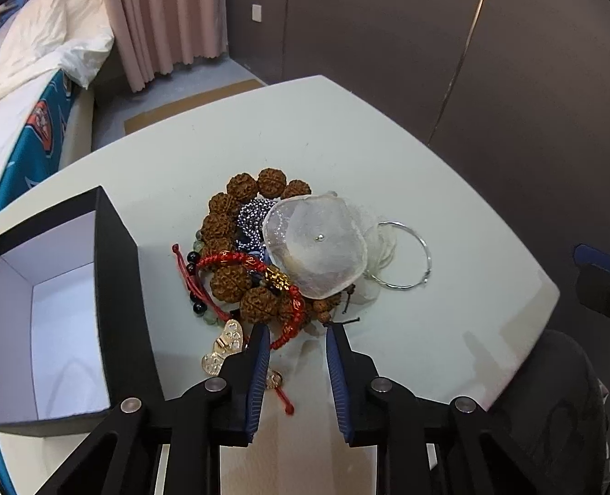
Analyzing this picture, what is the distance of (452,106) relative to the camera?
514mm

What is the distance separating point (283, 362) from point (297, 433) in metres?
0.038

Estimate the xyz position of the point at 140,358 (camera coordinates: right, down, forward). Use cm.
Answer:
(-7.7, 5.2, 10.9)

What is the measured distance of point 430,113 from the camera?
575 millimetres

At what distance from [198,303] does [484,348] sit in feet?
0.574

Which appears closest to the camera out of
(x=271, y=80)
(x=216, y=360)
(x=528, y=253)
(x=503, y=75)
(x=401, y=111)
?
(x=216, y=360)

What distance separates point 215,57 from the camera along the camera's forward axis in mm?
1426

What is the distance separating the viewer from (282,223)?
0.461ft

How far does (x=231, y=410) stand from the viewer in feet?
0.218

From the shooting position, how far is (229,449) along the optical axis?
0.108 meters

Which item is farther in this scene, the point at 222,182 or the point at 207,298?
the point at 222,182

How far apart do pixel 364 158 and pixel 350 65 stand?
2.253 feet

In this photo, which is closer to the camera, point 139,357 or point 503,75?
point 139,357

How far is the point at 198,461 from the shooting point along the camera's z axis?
0.045 m

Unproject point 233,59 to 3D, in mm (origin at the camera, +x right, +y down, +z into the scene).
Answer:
(-416, -1144, 1383)

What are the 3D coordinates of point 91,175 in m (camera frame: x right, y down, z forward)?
(-0.199, -0.071, 0.202)

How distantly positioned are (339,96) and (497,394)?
0.318m

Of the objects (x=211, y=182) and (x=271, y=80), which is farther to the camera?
(x=271, y=80)

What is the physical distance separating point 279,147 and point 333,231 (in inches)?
4.73

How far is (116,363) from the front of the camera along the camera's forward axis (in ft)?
0.270

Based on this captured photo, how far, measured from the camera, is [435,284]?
0.548 feet

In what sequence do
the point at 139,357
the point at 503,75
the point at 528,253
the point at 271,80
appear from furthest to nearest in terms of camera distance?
1. the point at 271,80
2. the point at 503,75
3. the point at 528,253
4. the point at 139,357

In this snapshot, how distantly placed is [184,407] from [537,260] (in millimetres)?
674
